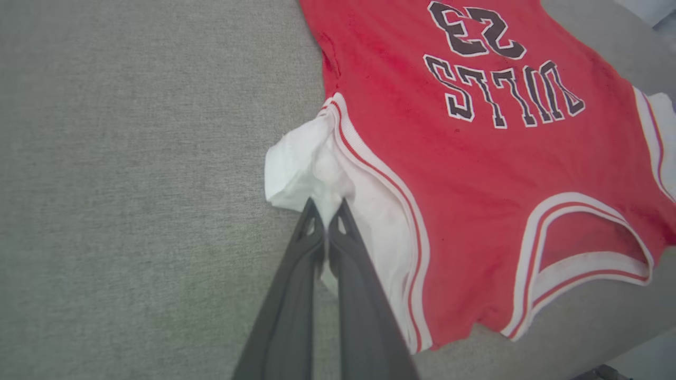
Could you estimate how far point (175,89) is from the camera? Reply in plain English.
It's roughly 172 millimeters from the lens.
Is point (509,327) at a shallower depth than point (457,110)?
Yes
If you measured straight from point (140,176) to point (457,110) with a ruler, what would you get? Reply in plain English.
Looks like 224 millimeters.
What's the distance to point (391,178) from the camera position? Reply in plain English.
Estimated at 167 millimeters.
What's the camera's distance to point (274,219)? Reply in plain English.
153 millimeters.
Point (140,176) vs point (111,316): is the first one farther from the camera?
Yes
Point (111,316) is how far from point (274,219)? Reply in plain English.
roughly 93 millimeters
